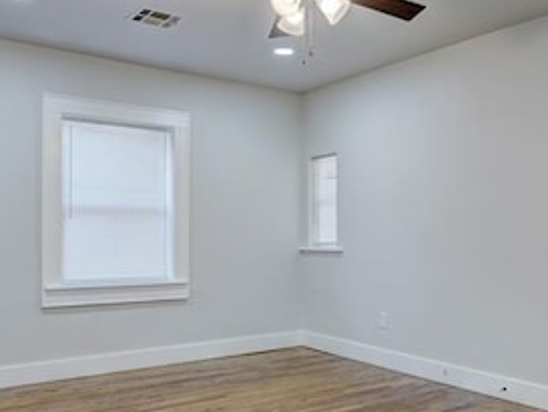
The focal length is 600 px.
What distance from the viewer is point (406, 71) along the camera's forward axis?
4.94m

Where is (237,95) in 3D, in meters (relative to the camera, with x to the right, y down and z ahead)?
(-0.32, -1.03, 5.77)

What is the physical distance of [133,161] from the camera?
17.3 ft

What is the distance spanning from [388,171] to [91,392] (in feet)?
9.61

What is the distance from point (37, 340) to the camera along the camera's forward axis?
4.68 metres

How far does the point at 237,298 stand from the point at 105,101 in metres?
2.11

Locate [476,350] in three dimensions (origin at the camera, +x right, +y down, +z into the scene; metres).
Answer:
(1.49, 1.06, 4.22)

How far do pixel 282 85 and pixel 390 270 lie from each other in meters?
2.11

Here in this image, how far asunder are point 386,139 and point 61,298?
2.96 meters

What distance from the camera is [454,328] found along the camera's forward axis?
174 inches

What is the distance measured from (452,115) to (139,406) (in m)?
3.08

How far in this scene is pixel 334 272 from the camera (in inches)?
223

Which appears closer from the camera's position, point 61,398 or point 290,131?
point 61,398

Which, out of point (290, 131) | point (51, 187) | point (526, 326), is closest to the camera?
point (526, 326)

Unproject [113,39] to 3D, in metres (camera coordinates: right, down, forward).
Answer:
(-1.17, -1.21, 4.56)

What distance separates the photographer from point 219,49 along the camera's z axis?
15.5ft

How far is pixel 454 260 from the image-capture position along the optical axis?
4.44 metres

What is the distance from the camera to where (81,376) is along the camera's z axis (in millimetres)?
4778

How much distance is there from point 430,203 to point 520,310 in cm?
112

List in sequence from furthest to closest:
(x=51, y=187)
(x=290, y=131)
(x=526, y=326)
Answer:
1. (x=290, y=131)
2. (x=51, y=187)
3. (x=526, y=326)

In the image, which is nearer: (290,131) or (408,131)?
(408,131)

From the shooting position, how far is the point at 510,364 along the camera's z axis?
3981 millimetres
